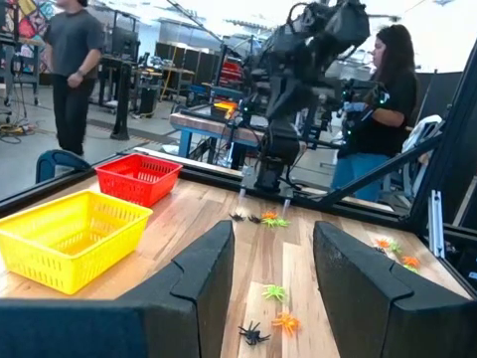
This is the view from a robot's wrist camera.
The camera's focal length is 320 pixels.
Query: Considering only the image, should the orange spider at (286, 321) be slid left or right to align with the gripper?
Result: Left
Query: Judging by the photo, is the orange spider at (286, 321) more to the left or more to the right than the yellow basket at (65, 239)?
Result: Right
Query: Look at the yellow basket at (65, 239): is the green spider at (275, 292) to its left or its right in the photo?
Result: Right
Query: To move the black spider at (250, 333) onto the spot where the yellow basket at (65, 239) is, which way and how far in camera left/right, up/down and forward/back? [centimetres]
Result: 24.8 cm to the left; 8.7 cm up; 8.2 cm forward
Query: Would the gripper fingertips undershoot the orange spider at (286, 321) given a forward move of 30 cm? Reply YES or NO.
Result: NO
